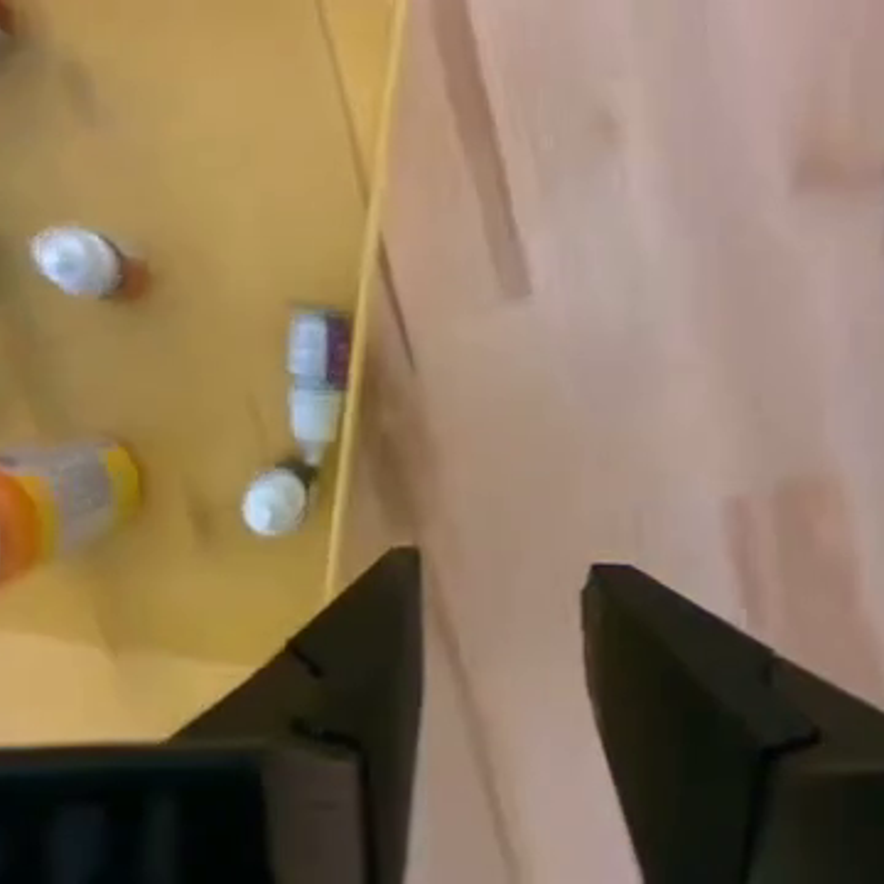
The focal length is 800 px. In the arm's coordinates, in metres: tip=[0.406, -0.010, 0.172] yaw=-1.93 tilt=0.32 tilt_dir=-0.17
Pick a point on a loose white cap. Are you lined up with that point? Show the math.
Loose white cap: pixel (79, 261)
Where the gripper would land: (500, 488)
Offset right in the picture ≈ -0.117 m
Offset up in the picture ≈ 0.067 m
Picture right, in the arm's axes = (cos(yaw), sin(yaw)) = (cos(-1.93), sin(-1.93)) = (-0.352, -0.936)
Picture up, in the arm's axes = (-sin(yaw), cos(yaw)) = (0.936, -0.352)
Move = offset right × picture right + offset up × picture up = -0.117 × (-0.352, -0.936) + 0.067 × (0.936, -0.352) = (0.104, 0.086) m
New position = tip + move = (0.406, -0.010) + (0.104, 0.086) = (0.510, 0.076) m
Distance to move = √(0.104² + 0.086²) = 0.135 m
Lined up (within 0.02 m)? 0.135 ≥ 0.02, so no
